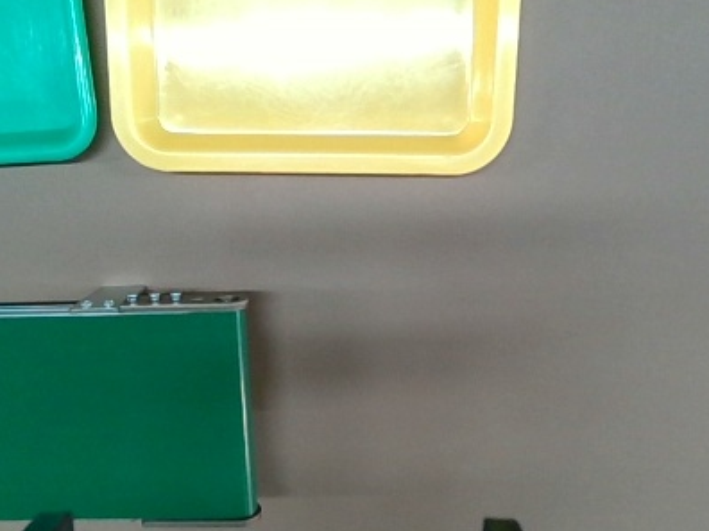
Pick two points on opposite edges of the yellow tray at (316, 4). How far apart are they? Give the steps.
Physical span ≈ 26.2 cm
Edges: (108, 13), (518, 13)
Span in pixels = 518 − 108 = 410 px
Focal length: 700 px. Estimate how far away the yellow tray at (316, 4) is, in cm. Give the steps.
Distance from the camera = focal length × physical span / span in pixels = 700 × 26.2 / 410 = 44.7 cm
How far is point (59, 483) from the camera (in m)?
0.476
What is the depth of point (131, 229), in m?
0.503
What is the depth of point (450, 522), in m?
0.548
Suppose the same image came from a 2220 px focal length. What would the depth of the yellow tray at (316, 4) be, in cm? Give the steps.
Distance from the camera = focal length × physical span / span in pixels = 2220 × 26.2 / 410 = 141.9 cm
